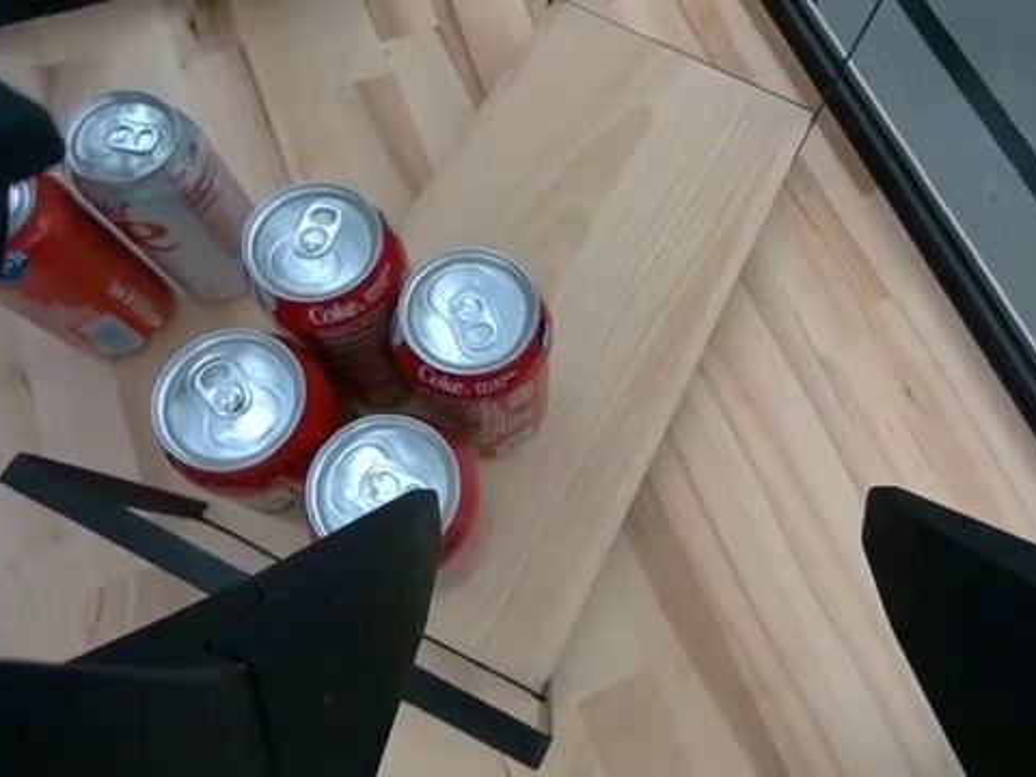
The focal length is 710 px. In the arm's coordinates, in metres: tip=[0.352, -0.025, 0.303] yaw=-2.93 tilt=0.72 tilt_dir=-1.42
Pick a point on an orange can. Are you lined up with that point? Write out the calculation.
Orange can: at (74, 281)
Where the gripper would land, going straight down: (586, 616)
Offset right in the image ≈ -0.268 m
Offset up in the image ≈ 0.158 m
Image right, in the arm's axes = (cos(yaw), sin(yaw)) = (cos(-2.93), sin(-2.93)) = (-0.978, -0.210)
Image up, in the arm's axes = (-sin(yaw), cos(yaw)) = (0.210, -0.978)
Move = offset right · image right + offset up · image up = -0.268 · (-0.978, -0.210) + 0.158 · (0.210, -0.978) = (0.295, -0.098) m
New position = tip + move = (0.352, -0.025) + (0.295, -0.098) = (0.647, -0.123) m
Length of the move = √(0.295² + (-0.098)²) = 0.311 m
Lined up (within 0.02 m)? 0.311 ≥ 0.02, so no
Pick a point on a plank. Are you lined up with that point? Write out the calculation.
Plank: at (611, 175)
Where the gripper would land, going straight down: (586, 616)
Offset right in the image ≈ 0.013 m
Offset up in the image ≈ 0.264 m
Image right, in the arm's axes = (cos(yaw), sin(yaw)) = (cos(-2.93), sin(-2.93)) = (-0.978, -0.210)
Image up, in the arm's axes = (-sin(yaw), cos(yaw)) = (0.210, -0.978)
Move = offset right · image right + offset up · image up = 0.013 · (-0.978, -0.210) + 0.264 · (0.210, -0.978) = (0.043, -0.261) m
New position = tip + move = (0.352, -0.025) + (0.043, -0.261) = (0.395, -0.286) m
Length of the move = √(0.043² + (-0.261)²) = 0.265 m
Lined up (within 0.02 m)? 0.265 ≥ 0.02, so no
